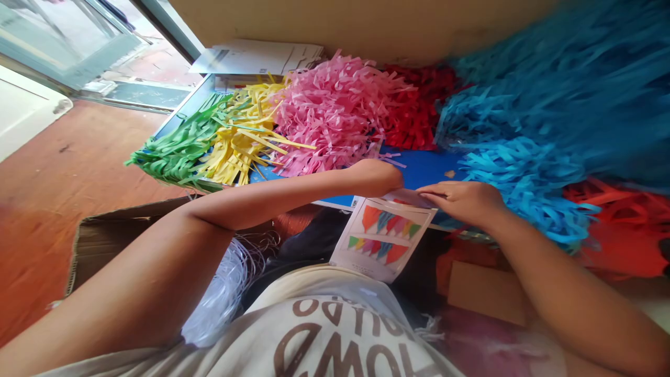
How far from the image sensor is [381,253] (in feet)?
1.082

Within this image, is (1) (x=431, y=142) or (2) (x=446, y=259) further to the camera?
(2) (x=446, y=259)

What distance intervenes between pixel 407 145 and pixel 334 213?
287 mm

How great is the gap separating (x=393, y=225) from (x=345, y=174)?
0.524 feet

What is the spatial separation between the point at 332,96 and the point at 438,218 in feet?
1.382

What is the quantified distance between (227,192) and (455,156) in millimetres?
460

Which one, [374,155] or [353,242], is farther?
[374,155]

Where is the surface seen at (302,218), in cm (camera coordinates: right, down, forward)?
(-19.6, 21.5, 89.1)

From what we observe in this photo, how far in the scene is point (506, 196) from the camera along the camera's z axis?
32.1cm

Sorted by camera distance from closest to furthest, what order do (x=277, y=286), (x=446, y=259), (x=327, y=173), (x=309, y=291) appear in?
(x=327, y=173) < (x=309, y=291) < (x=277, y=286) < (x=446, y=259)

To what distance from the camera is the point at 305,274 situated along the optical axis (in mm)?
358

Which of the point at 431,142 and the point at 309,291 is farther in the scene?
the point at 431,142

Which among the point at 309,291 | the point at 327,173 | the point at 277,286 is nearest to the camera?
the point at 327,173

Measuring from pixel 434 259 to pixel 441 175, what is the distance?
0.284m

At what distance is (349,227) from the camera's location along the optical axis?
338 mm

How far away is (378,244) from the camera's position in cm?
32.2

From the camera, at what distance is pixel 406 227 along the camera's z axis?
0.300 m

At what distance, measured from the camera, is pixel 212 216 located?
0.211 meters

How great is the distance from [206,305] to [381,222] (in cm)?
45.6

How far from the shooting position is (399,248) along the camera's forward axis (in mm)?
319

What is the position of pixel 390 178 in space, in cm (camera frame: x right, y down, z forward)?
(7.3, -1.8, 23.8)

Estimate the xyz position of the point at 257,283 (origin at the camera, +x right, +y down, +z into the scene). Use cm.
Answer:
(-18.7, 29.0, 37.8)

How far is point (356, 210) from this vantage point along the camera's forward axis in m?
0.321
